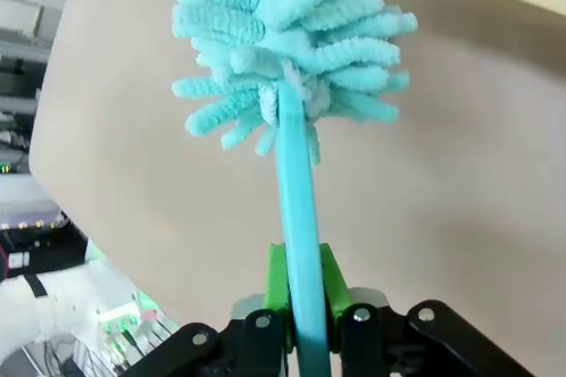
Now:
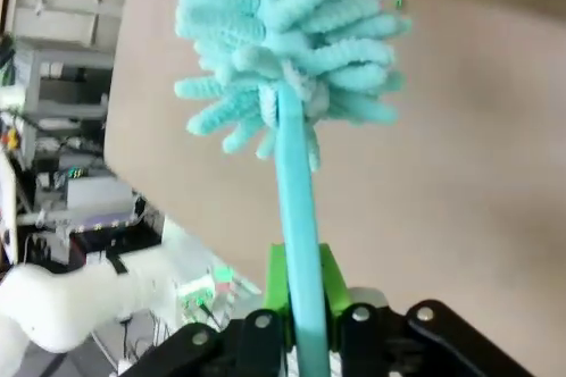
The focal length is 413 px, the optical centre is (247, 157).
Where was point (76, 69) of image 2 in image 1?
[14, 61]
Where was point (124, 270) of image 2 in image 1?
[43, 293]
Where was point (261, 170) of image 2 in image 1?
[198, 205]
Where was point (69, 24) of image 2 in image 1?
[14, 13]
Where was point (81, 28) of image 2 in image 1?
[25, 19]
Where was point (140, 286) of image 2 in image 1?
[59, 311]
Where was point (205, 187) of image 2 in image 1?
[133, 214]
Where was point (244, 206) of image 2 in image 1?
[176, 241]
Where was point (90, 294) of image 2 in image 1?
[6, 318]
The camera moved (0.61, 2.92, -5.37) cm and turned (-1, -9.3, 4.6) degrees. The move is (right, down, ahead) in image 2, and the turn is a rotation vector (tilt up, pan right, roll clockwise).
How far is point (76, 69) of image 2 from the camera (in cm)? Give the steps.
In image 1: (14, 61)
Lens distortion: too large to triangulate
Estimated depth ~ 242.8 cm
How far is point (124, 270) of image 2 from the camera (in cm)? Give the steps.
In image 1: (43, 293)
Lens distortion: too large to triangulate
Estimated depth ~ 68.2 cm
